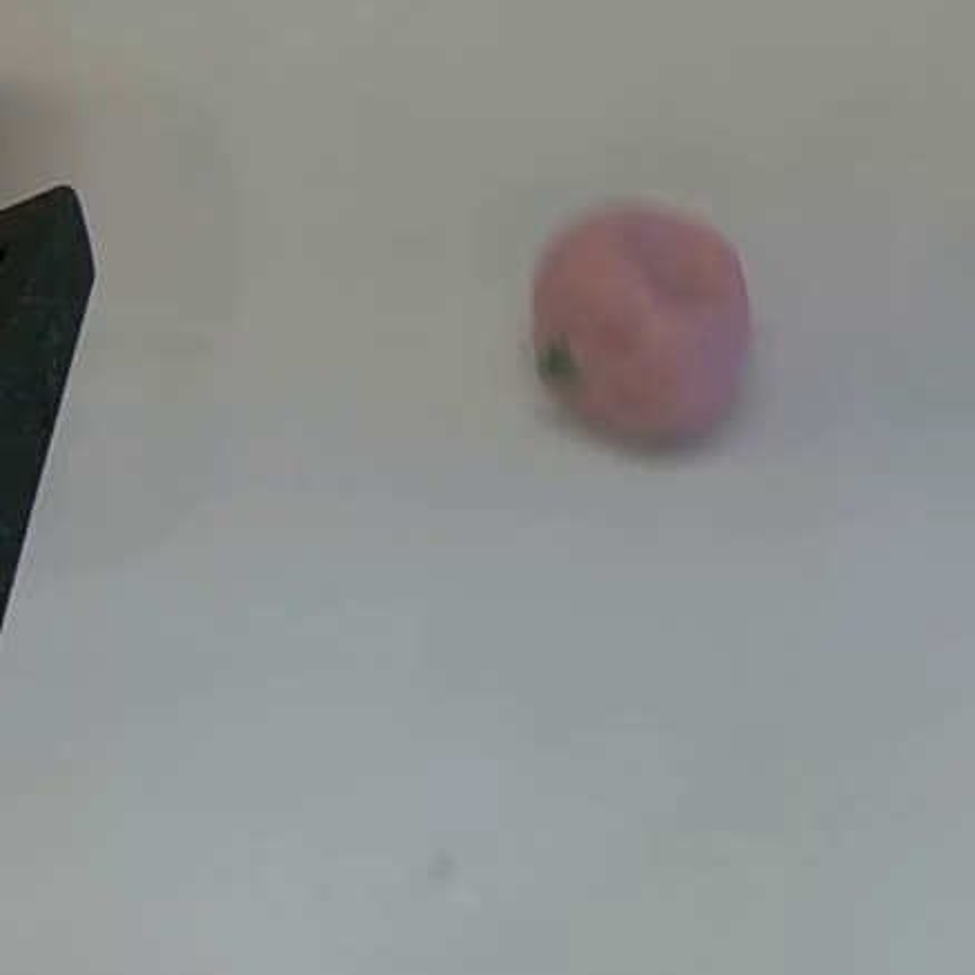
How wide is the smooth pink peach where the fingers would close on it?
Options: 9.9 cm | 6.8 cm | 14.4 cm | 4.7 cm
6.8 cm
